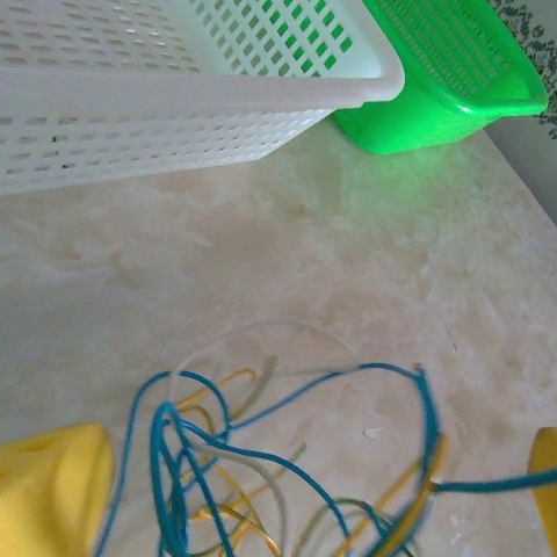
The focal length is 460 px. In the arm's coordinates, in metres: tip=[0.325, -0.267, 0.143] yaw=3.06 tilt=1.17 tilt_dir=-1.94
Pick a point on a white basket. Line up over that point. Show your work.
White basket: at (76, 92)
Going straight down, the gripper lands at: (141, 524)
Gap right in the image ~ -0.072 m
Gap up in the image ~ 0.090 m
Image right, in the arm's axes = (cos(yaw), sin(yaw)) = (cos(3.06), sin(3.06)) = (-0.997, 0.082)
Image up, in the arm's axes = (-sin(yaw), cos(yaw)) = (-0.082, -0.997)
Move = gap right * image right + gap up * image up = -0.072 * (-0.997, 0.082) + 0.090 * (-0.082, -0.997) = (0.064, -0.096) m
Goal = tip + move = (0.325, -0.267) + (0.064, -0.096) = (0.389, -0.363) m
Distance to move = sqrt(0.064**2 + (-0.096)**2) = 0.115 m
Lined up before moving (within 0.02 m)? 0.115 >= 0.02, so no
